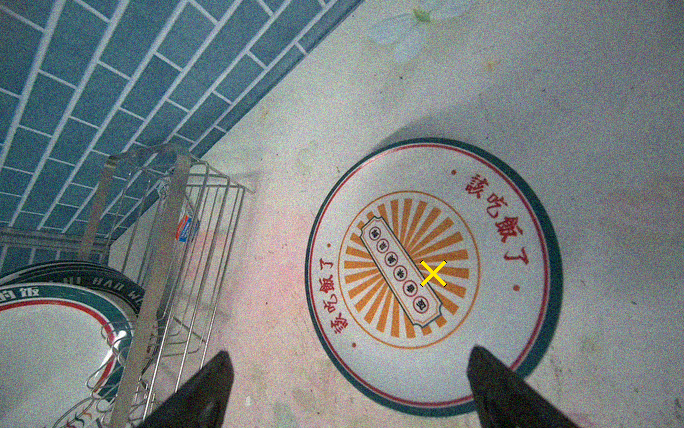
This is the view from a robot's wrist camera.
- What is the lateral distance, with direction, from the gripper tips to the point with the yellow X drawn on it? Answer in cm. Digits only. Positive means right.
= +6.3
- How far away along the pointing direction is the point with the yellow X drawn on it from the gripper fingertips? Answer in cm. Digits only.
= 7.8
